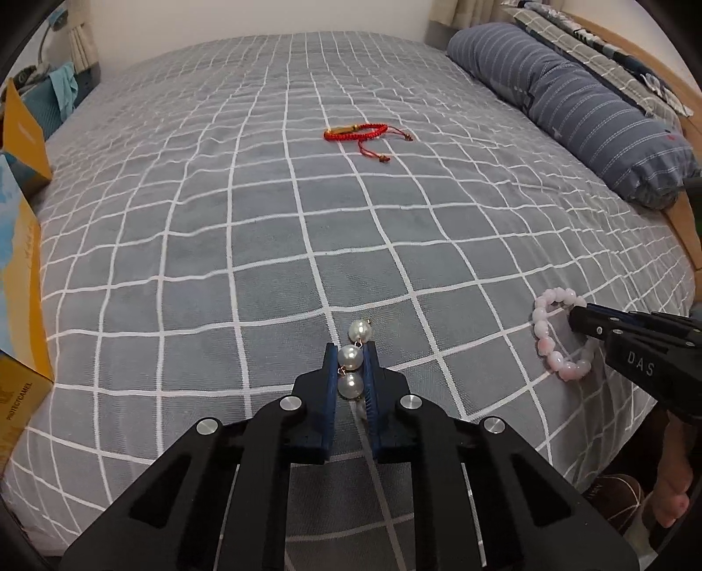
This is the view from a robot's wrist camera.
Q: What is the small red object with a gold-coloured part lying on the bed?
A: It is a red cord bracelet with a gold-coloured piece on it.
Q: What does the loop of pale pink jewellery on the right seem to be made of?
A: It seems to be made of round, polished stone or glass beads.
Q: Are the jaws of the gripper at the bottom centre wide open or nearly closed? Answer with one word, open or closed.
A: Closed
Q: Which one is less deep in the scene, the grey checked bedspread near (263, 246) or the spot at (378, 404)?
A: The spot at (378, 404).
